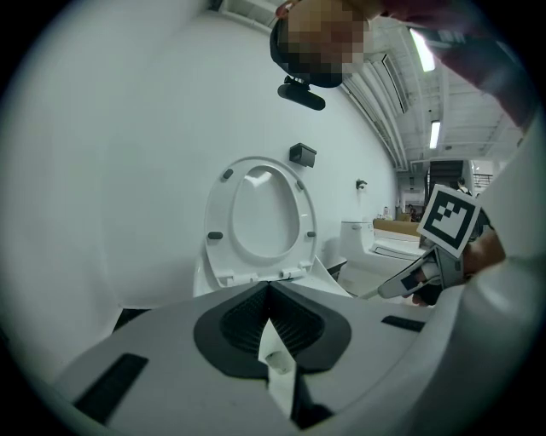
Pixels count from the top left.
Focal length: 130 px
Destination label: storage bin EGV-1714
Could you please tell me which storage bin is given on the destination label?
Storage bin EGV-1714
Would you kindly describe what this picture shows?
A wide-angle view from a gripper shows a white toilet with its seat up against a white wall, while a person in a dark cap leans in from above and another hand-held gripper with a black-and-white square marker is visible on the right.
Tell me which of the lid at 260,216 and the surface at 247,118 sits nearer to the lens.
the lid at 260,216
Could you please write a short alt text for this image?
Fisheye gripper view of a white toilet with its seat raised and a person leaning overhead.
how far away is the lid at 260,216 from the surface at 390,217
approximately 101.5 in
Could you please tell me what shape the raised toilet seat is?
The raised toilet seat is oval.
